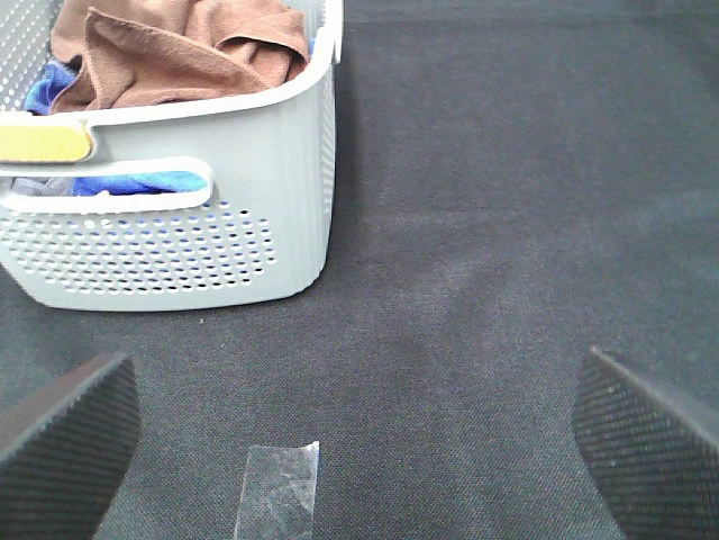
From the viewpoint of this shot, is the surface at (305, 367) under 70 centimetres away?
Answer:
Yes.
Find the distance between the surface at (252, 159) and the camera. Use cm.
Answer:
It's roughly 30.2 centimetres from the lens.
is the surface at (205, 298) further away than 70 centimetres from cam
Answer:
No.
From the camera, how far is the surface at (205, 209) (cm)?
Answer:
Estimated at 32.8 centimetres.
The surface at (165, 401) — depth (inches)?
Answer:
I'd estimate 14.8 inches.
